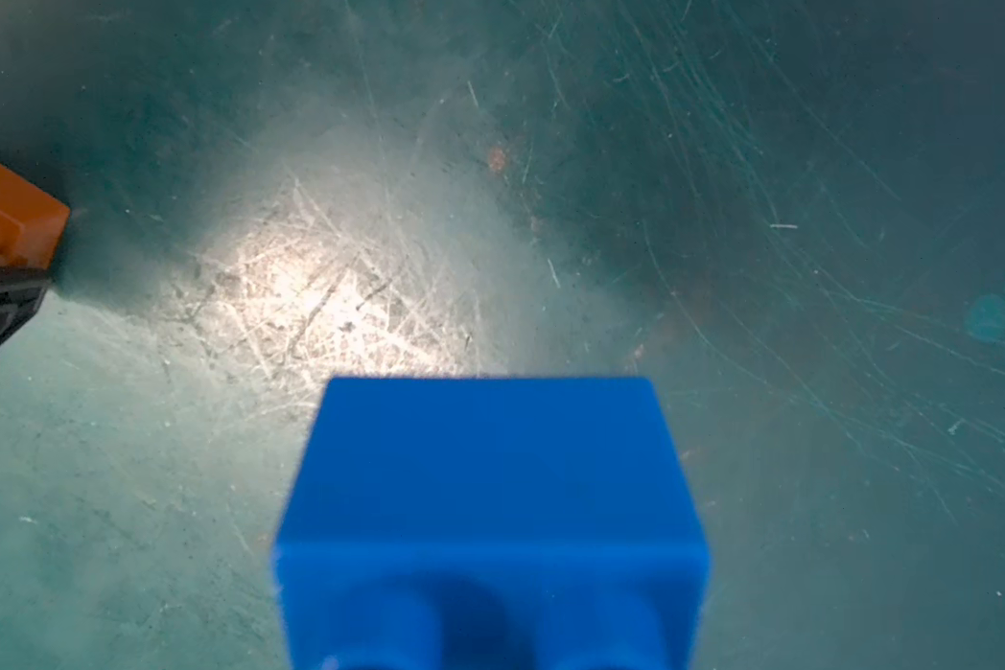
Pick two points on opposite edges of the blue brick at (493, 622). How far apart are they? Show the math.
Real span ≈ 4.0 cm
Endpoints: (284, 622), (695, 622)
Span in the image = 695 − 284 = 411 px
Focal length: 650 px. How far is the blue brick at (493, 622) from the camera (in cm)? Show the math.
Distance = focal length × real span ÷ span in the image = 650 × 4.0 ÷ 411 = 6.3 cm
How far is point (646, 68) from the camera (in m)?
0.167
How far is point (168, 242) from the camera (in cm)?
18.9
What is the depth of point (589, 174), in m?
0.176
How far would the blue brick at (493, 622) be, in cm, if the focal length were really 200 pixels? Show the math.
Distance = focal length × real span ÷ span in the image = 200 × 4.0 ÷ 411 = 1.9 cm
